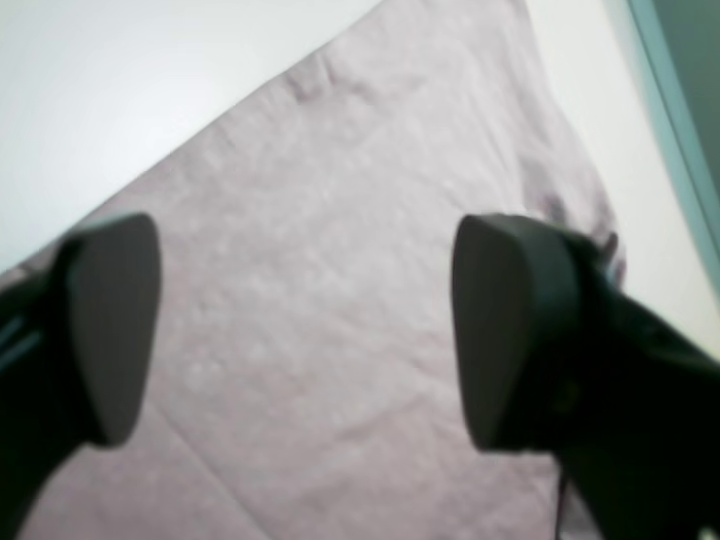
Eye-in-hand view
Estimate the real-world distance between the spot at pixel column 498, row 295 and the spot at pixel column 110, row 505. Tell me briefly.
Straight line: 16.8 centimeters.
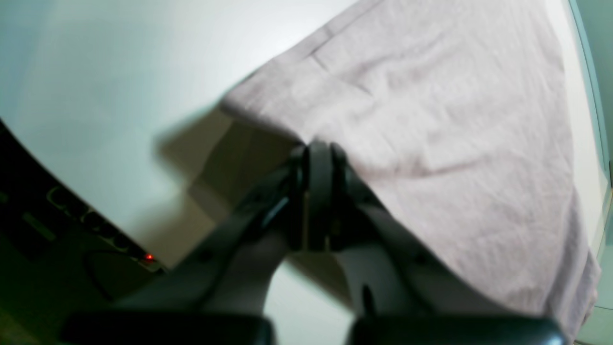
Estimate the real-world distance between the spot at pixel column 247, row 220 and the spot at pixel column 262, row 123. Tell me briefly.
Straight line: 8.3 centimeters.
